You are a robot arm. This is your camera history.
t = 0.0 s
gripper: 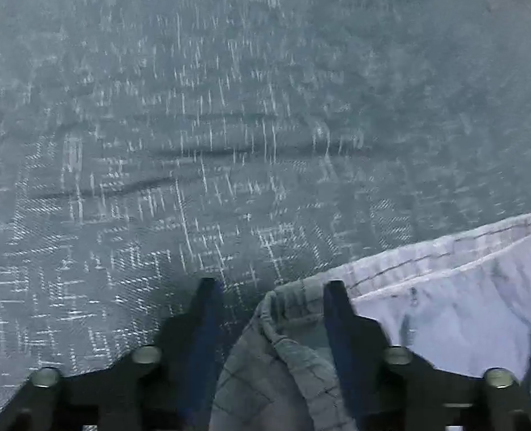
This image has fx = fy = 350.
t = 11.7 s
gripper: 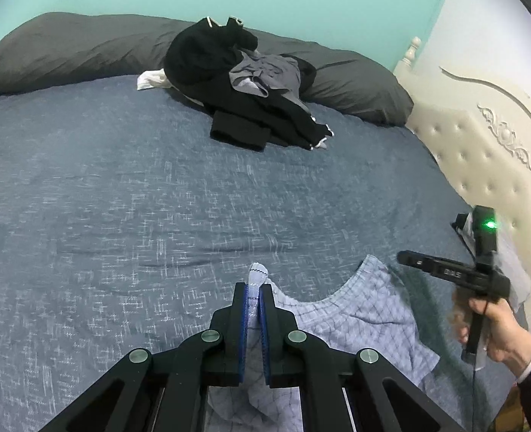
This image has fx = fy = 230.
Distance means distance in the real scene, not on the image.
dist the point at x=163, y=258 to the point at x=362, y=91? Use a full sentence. A string stretched from the point at x=163, y=258 to the point at x=362, y=91 would measure 93.0 centimetres.
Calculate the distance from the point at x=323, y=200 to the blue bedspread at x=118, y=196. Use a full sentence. The real-world distance between the point at x=323, y=200 and the blue bedspread at x=118, y=196 is approximately 34.2 centimetres.
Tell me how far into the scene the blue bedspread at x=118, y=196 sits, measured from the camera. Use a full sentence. Seen from the camera, the blue bedspread at x=118, y=196 lies at a depth of 27.1 centimetres.
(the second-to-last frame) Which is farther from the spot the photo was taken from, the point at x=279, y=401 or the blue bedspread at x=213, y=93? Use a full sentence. Of the point at x=279, y=401 and the blue bedspread at x=213, y=93, the more remote from the camera is the blue bedspread at x=213, y=93.
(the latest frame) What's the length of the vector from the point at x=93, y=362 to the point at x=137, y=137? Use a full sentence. The point at x=137, y=137 lies at a distance from the point at x=93, y=362 of about 36.6 centimetres.
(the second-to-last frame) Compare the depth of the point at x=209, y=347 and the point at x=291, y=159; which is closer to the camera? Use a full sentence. The nearer to the camera, of the point at x=209, y=347 and the point at x=291, y=159, is the point at x=209, y=347.
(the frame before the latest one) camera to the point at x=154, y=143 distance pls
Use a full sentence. The point at x=154, y=143 has a depth from the camera of 18.1 centimetres.
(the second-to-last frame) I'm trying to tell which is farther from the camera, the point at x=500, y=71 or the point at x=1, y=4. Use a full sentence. Comparing the point at x=1, y=4 and the point at x=500, y=71, the more distant object is the point at x=500, y=71.
